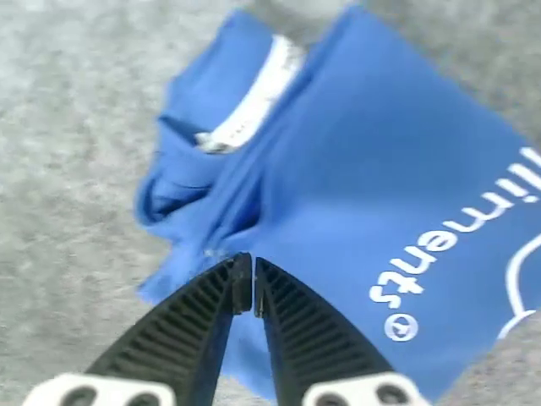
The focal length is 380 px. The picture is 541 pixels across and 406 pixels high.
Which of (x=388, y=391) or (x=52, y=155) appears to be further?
(x=52, y=155)

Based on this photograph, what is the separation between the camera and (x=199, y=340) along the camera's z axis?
0.091 m

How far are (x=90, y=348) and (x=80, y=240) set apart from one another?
0.070 meters

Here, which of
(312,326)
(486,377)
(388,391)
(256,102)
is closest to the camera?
(388,391)

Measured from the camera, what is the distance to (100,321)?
0.200 m

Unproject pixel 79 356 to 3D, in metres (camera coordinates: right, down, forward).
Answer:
(-0.110, 0.085, 0.211)

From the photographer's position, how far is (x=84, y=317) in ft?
0.653

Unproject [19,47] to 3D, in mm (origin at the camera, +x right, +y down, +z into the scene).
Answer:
(-97, -58, 143)

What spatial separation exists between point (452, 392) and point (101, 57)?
0.245 meters

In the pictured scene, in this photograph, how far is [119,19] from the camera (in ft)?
0.453

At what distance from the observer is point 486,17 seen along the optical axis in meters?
0.136

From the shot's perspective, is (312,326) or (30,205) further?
(30,205)

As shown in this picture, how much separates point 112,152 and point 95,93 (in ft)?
0.079

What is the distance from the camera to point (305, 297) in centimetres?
10.9

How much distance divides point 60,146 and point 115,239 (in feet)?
0.155

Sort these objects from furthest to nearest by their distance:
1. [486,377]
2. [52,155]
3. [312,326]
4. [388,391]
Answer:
[486,377] > [52,155] > [312,326] > [388,391]

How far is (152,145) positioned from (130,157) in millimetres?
11

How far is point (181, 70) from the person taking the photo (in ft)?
0.477

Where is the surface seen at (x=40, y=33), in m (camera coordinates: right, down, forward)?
(-0.088, -0.063, 0.141)

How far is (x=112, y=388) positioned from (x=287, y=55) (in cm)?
10.9

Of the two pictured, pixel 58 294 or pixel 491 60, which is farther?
pixel 58 294

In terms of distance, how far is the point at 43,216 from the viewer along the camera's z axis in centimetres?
17.3

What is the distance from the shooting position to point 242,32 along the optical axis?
130 mm
